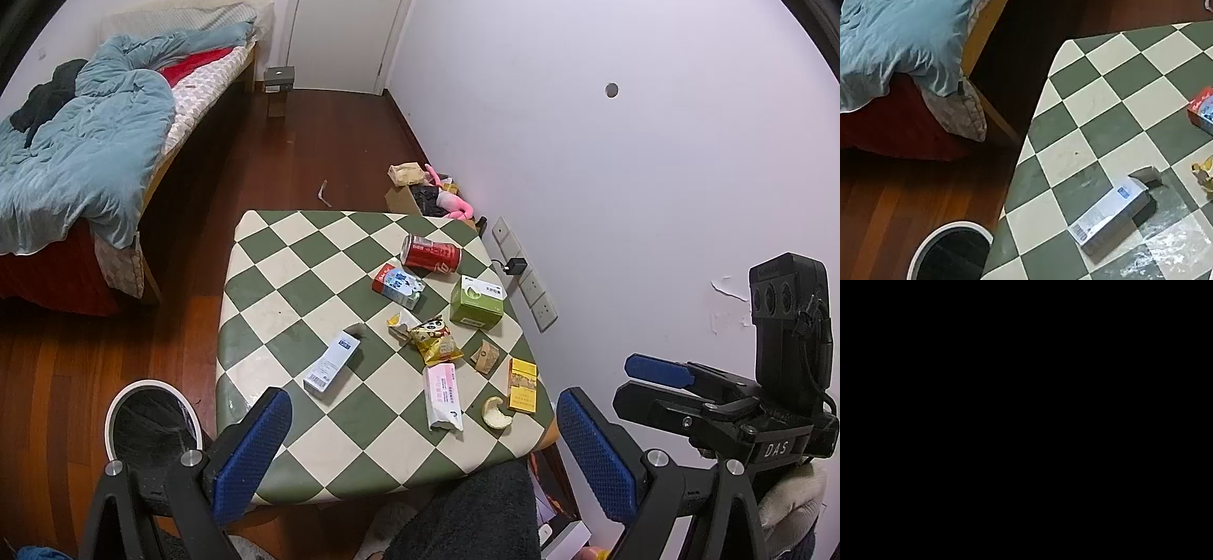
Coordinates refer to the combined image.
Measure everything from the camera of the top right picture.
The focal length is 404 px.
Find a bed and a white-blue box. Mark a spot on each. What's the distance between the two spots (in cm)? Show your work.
Bed: at (900, 16), depth ≈ 96.8 cm
White-blue box: at (1113, 215), depth ≈ 48.0 cm
Gap in the image plane ≈ 67.1 cm
Depth gap = 96.8 - 48.0 = 48.8 cm
Distance = √(gap in the image plane² + depth gap²) = √(67.1² + 48.8²) = 83.0 cm
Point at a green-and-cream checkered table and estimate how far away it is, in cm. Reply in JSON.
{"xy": [1095, 94], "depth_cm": 65.2}
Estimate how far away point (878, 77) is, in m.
0.983
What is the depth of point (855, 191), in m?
1.628
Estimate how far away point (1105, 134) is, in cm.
60.0
